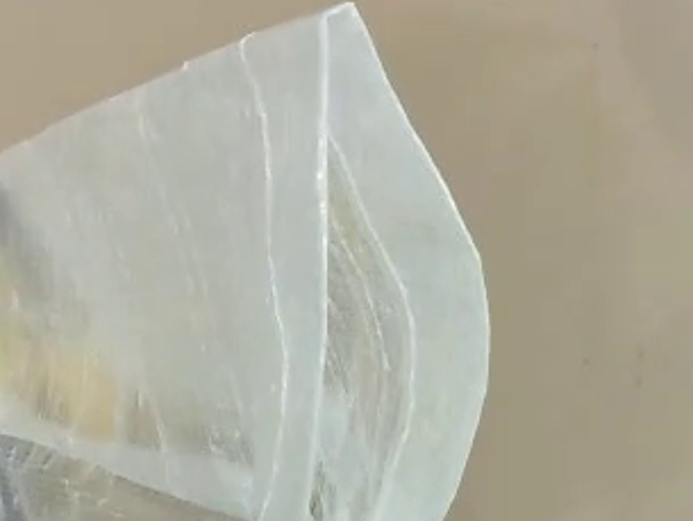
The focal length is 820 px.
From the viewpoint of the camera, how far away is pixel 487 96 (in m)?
0.462

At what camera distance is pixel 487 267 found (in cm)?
47.1

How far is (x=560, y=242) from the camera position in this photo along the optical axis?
51.5cm

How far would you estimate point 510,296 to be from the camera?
19.17 inches

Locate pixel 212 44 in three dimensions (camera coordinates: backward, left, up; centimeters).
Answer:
(-35.2, 5.8, 9.6)

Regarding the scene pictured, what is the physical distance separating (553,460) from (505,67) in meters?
0.258

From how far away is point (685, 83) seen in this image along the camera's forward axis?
61.7 centimetres

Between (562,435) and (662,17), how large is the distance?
0.328 m

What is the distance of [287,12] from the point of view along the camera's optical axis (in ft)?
1.227

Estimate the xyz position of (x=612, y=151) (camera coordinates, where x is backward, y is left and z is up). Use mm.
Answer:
(-549, -182, 80)

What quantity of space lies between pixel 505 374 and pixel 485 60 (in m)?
0.187

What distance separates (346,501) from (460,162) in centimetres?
34.3

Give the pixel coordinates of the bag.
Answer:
(189,442)

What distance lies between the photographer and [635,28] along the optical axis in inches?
22.14

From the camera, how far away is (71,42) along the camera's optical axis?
311 millimetres
